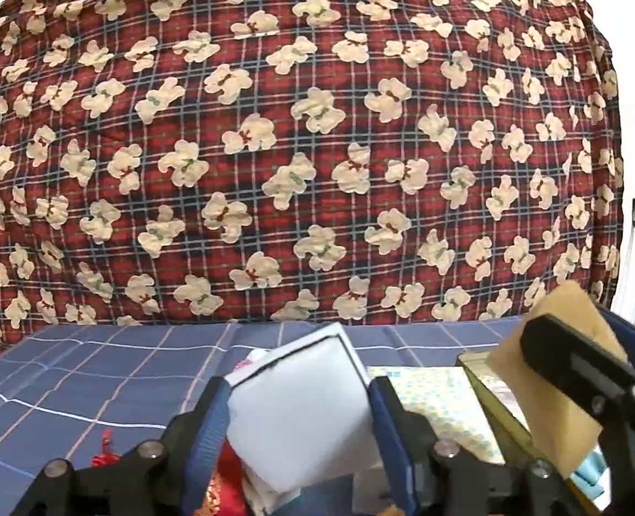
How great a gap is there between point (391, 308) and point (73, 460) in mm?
496

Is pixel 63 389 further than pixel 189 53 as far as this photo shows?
No

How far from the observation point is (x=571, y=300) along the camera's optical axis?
0.301 ft

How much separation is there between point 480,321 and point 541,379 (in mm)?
516

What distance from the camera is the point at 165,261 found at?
0.469 metres

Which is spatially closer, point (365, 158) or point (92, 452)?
point (92, 452)

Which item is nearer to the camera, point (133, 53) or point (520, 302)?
point (133, 53)

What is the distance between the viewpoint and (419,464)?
6.8 cm

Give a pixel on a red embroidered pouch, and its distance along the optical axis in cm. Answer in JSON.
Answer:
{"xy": [221, 495], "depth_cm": 14.3}

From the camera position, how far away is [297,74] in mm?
446

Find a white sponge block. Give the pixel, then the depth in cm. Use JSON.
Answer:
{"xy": [302, 418], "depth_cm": 10.6}

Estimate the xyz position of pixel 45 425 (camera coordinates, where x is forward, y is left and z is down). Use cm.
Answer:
(21.2, 26.2, 15.2)

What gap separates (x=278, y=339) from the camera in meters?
0.460

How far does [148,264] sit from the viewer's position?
467 millimetres

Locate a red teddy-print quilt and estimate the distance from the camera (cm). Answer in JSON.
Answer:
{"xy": [281, 143], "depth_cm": 45.8}

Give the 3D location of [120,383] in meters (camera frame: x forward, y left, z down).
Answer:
(0.314, 0.224, 0.137)

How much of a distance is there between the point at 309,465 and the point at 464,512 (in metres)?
0.072

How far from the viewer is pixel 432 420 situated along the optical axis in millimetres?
192

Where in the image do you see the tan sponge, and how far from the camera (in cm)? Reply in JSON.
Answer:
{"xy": [559, 418], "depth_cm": 7.9}

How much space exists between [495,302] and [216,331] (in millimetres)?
498

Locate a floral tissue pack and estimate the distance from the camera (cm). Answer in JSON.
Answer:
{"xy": [440, 407], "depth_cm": 20.5}

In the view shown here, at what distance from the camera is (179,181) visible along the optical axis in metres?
0.445

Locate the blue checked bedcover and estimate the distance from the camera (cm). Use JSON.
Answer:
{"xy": [34, 391], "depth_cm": 26.1}
